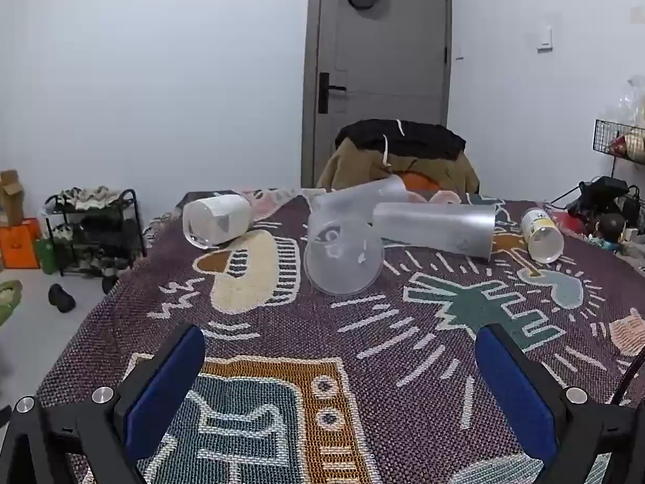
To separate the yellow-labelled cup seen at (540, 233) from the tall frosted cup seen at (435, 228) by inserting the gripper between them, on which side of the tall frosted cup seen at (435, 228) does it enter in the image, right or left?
right
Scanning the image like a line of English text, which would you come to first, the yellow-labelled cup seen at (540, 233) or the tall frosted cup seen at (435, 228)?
the tall frosted cup
